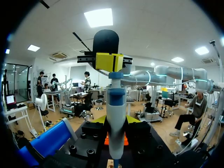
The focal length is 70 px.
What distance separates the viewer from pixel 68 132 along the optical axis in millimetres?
197

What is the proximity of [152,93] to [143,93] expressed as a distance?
2.133 metres

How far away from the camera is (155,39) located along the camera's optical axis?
5.716ft

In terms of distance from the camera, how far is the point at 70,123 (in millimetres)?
1674

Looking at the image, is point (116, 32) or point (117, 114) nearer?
point (117, 114)

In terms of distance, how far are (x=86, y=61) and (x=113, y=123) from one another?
142 mm

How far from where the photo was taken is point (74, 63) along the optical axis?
4.396 metres

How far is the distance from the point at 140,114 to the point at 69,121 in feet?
7.451

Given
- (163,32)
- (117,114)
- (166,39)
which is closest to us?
(117,114)

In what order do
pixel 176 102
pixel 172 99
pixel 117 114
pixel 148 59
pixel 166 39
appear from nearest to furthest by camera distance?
pixel 117 114, pixel 166 39, pixel 172 99, pixel 176 102, pixel 148 59

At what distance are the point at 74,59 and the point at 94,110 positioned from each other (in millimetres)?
3096

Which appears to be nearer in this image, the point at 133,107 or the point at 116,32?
the point at 116,32

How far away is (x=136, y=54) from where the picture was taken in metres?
3.405

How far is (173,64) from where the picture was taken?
3.481m

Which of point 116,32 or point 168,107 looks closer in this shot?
point 116,32

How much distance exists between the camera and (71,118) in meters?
1.964

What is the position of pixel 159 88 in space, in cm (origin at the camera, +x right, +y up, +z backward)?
(339.4, -6.2, -498.6)

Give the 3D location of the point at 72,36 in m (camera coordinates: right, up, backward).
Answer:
(-1.356, 1.606, -1.652)

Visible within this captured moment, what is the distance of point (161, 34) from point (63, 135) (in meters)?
2.579

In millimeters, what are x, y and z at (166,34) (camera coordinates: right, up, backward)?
(1451, 1514, -1300)

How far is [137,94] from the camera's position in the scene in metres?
5.086

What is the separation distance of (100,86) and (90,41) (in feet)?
11.460

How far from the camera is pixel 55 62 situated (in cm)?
358.4
